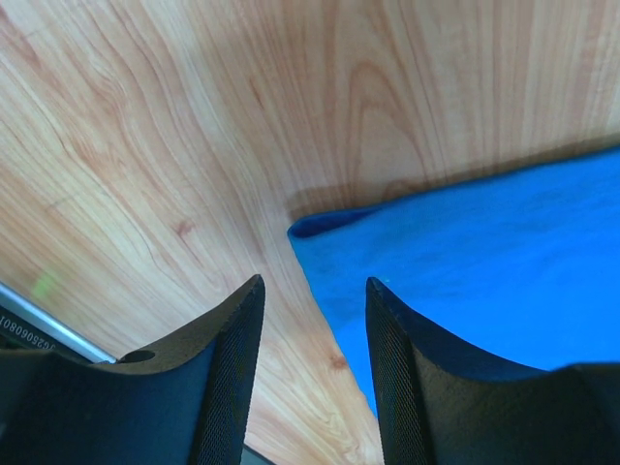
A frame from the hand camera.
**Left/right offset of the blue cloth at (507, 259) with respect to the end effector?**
8.2cm to the right

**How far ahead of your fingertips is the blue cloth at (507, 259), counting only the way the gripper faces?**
Around 1.5cm

